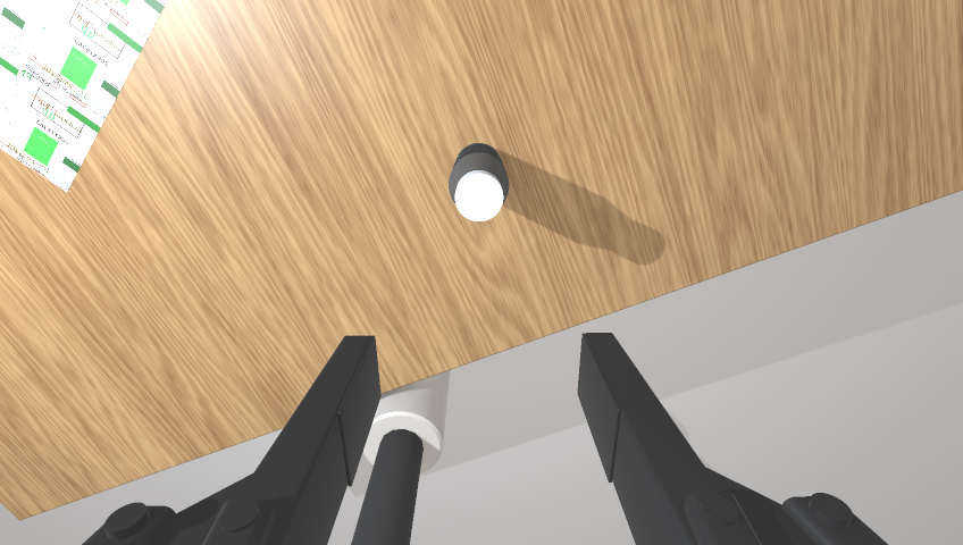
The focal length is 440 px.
[INFO] the spot at pixel (x=343, y=187) left or right of hand: left
[INFO] the bottle at pixel (x=478, y=185) above/below tool axis (wrist cam) (centimeters): up by 2
[INFO] required lateral move for the spot at pixel (x=575, y=263): right
[INFO] the spot at pixel (x=562, y=242) left-right offset relative to the gripper (centimeters): right by 8
